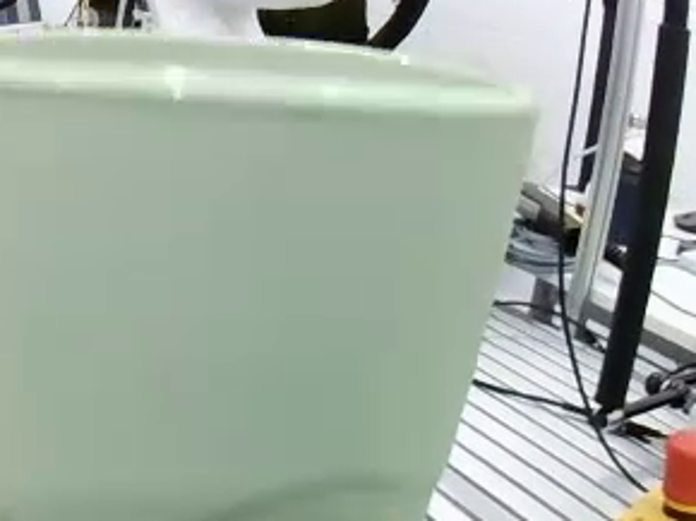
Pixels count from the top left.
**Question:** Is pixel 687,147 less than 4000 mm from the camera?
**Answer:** yes

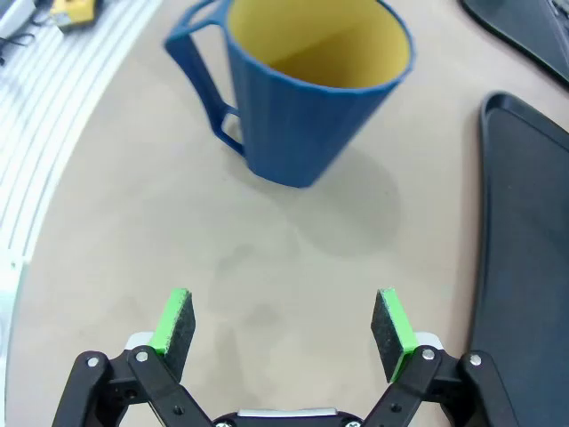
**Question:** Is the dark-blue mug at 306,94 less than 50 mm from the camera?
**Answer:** no

